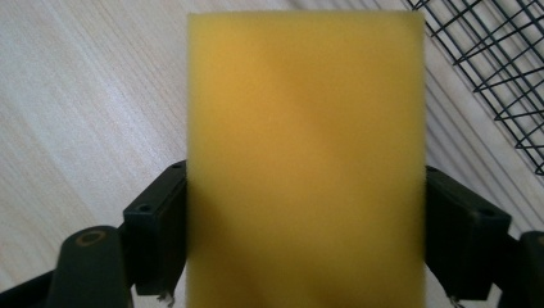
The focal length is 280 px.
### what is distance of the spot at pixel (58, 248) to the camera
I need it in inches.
I'd say 4 in.

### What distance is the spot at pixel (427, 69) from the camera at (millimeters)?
Close to 110 mm.

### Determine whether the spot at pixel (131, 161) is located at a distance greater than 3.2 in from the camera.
yes

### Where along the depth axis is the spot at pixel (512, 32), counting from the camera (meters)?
That's 0.10 m.

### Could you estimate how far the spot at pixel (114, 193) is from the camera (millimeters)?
The spot at pixel (114, 193) sits about 110 mm away.

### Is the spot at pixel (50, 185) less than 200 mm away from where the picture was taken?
yes

